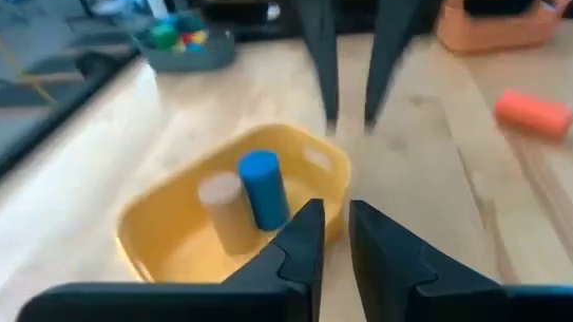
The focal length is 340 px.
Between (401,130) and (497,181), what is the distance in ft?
0.351

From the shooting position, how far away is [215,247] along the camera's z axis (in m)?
0.276

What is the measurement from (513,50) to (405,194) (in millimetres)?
319

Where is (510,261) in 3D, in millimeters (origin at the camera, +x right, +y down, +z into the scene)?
(154, 69, 225)

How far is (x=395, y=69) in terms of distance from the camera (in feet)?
0.481

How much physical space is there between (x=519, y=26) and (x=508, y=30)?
1.4cm

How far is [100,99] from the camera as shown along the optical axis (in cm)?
52.7

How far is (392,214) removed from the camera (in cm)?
27.3

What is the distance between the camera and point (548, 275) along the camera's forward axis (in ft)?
0.699

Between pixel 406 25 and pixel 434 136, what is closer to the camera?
pixel 406 25

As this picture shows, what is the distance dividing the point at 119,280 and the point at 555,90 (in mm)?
473

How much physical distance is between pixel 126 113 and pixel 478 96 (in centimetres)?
45.3

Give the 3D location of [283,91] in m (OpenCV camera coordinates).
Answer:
(-0.004, -0.093, 0.458)

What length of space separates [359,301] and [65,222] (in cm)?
27.9

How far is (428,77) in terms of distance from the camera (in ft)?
1.401

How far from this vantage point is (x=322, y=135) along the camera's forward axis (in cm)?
36.9

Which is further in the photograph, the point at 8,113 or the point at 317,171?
the point at 8,113

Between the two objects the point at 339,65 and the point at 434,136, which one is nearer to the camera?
the point at 434,136

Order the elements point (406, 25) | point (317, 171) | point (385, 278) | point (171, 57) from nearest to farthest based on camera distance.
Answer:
point (385, 278)
point (406, 25)
point (317, 171)
point (171, 57)

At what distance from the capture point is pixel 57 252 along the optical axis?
0.990ft

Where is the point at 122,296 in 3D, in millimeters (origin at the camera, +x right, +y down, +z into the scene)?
(-17, 14, 36)

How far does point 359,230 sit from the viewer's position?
0.089m

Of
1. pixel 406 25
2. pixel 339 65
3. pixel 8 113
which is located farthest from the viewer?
pixel 8 113
